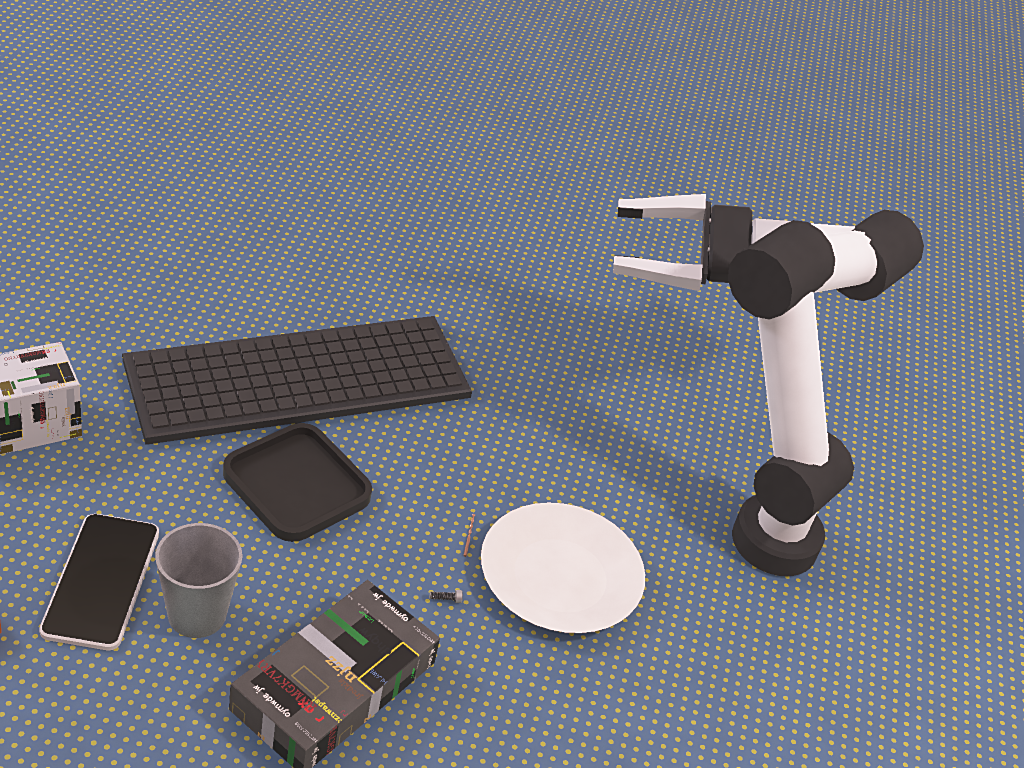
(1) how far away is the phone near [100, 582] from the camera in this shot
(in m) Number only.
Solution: 1.32
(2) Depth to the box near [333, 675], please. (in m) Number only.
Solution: 1.25
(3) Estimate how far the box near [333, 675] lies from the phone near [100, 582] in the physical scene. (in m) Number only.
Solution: 0.24
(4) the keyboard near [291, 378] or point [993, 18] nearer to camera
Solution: keyboard near [291, 378]
